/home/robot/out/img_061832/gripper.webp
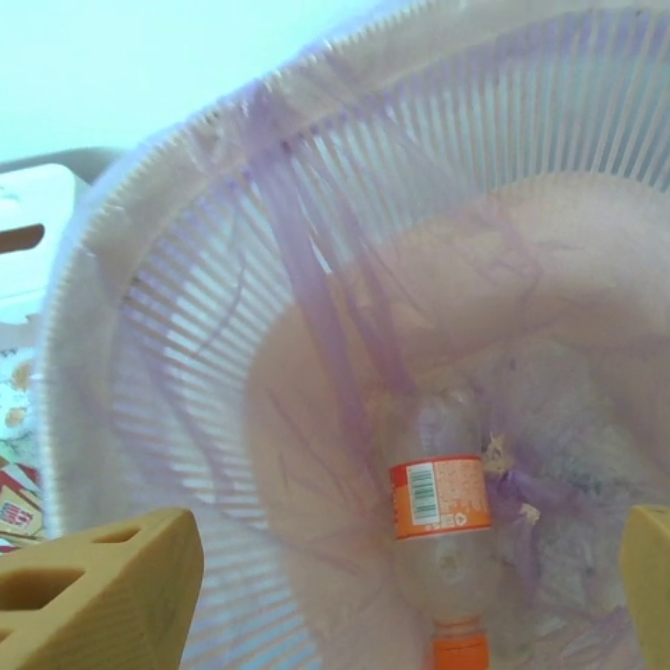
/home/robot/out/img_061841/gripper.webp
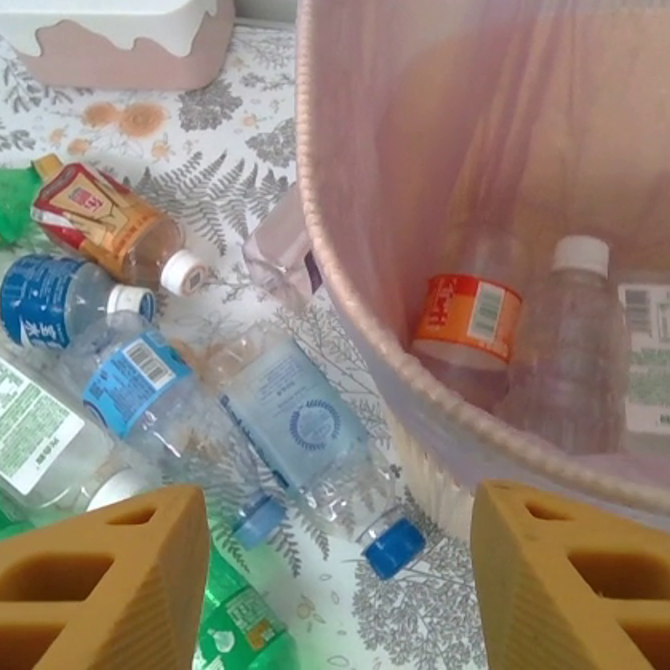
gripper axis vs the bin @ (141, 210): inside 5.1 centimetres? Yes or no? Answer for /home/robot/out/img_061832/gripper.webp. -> no
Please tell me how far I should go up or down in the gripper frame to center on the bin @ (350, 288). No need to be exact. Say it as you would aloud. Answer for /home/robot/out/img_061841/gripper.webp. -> up: two centimetres
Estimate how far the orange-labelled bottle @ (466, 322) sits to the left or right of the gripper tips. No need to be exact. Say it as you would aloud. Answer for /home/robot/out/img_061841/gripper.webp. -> right: seven centimetres
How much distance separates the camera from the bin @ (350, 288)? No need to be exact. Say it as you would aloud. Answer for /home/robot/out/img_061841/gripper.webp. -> eleven centimetres
